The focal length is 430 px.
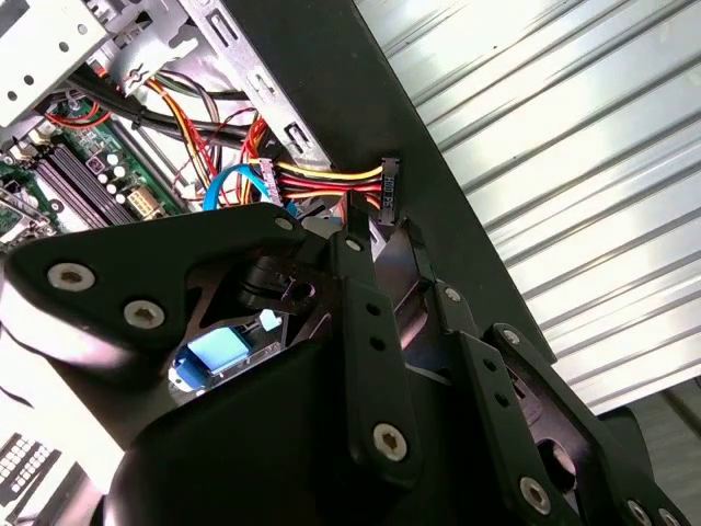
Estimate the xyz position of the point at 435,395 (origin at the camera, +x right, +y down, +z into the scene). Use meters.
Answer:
(0.018, 0.027, 0.088)

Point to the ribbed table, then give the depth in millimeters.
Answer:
[570, 164], 336 millimeters

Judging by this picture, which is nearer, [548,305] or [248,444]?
[248,444]

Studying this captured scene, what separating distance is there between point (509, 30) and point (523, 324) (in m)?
0.21

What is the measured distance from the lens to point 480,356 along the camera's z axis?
0.10 meters

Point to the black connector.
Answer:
[389, 186]

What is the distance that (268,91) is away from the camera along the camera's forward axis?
0.15 meters

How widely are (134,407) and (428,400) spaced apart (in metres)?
0.05

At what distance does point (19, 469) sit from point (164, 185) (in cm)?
28.2

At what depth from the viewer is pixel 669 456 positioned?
4.356 ft

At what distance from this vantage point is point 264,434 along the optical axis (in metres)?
0.07

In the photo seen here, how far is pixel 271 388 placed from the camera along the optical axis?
0.240 ft

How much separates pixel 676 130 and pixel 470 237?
0.26 metres

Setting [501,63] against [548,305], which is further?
[548,305]

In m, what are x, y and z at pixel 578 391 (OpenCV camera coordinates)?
(0.234, 0.133, 0.437)

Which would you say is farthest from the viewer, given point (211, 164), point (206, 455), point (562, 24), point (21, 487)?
point (21, 487)

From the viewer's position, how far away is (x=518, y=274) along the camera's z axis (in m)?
0.38

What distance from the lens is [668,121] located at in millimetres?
319

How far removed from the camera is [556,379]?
112 millimetres
